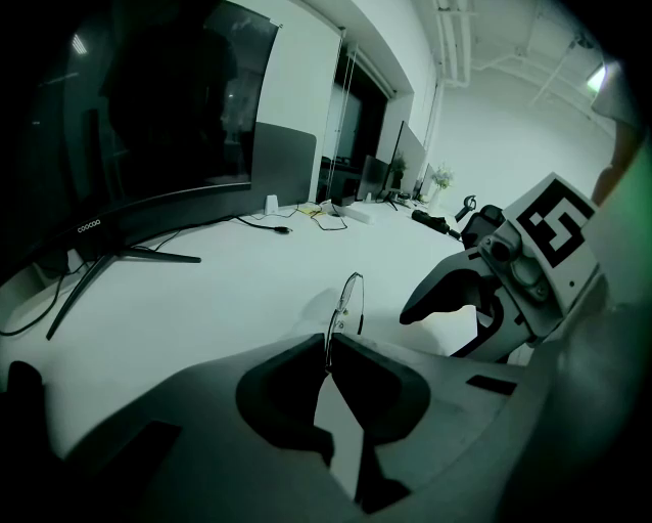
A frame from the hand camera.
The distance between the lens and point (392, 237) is 48.3 cm.
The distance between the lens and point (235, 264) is 25.5 cm.
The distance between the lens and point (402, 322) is 17.1 cm.
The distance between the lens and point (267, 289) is 22.6 cm.
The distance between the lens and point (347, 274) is 28.8 cm.
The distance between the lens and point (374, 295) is 25.4 cm.
